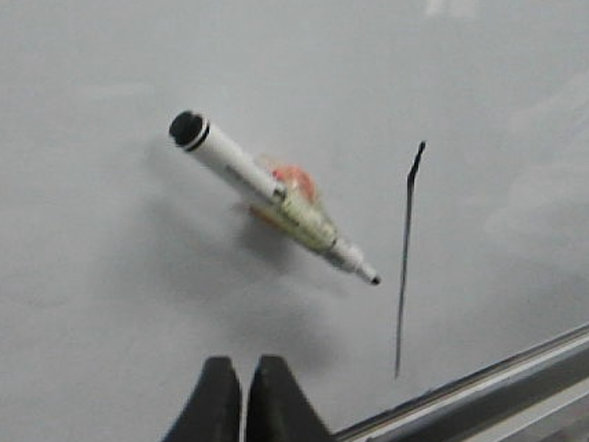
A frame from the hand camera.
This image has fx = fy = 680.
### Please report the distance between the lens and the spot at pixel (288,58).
Approx. 29.5 centimetres

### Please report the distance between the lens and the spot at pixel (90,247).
Approx. 25.6 centimetres

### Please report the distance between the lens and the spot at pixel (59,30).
Approx. 23.2 centimetres

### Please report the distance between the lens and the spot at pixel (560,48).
Approx. 40.8 centimetres

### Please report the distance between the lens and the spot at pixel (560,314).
Approx. 47.2 centimetres

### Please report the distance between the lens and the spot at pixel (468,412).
Approx. 43.1 centimetres

